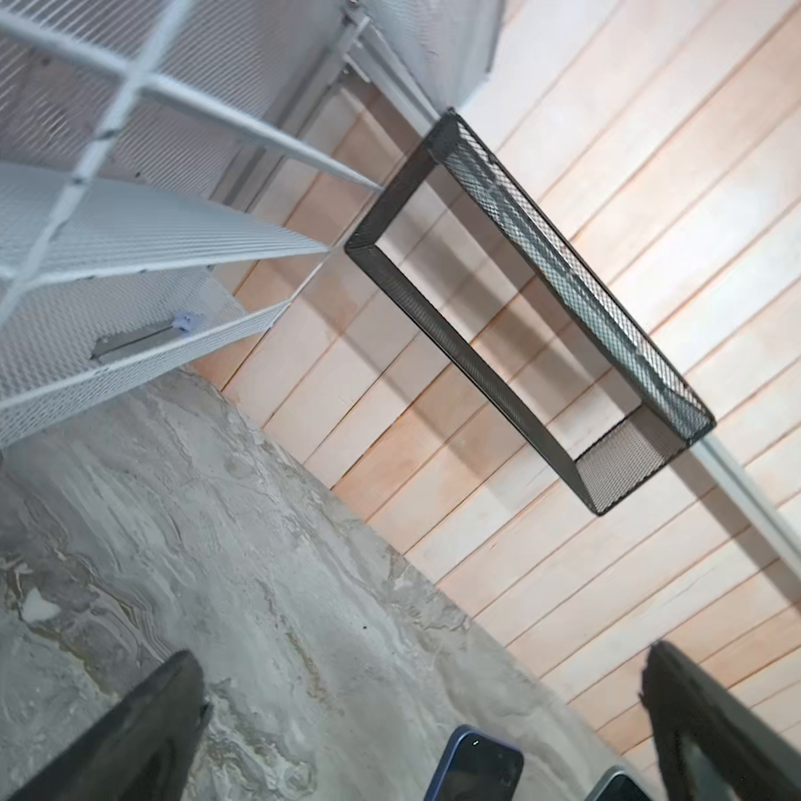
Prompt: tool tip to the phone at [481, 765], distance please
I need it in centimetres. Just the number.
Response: 25

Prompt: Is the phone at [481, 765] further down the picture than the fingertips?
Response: yes

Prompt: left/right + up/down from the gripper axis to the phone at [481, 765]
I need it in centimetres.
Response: 4 to the right, 23 down

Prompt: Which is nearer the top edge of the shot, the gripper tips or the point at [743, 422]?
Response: the point at [743, 422]

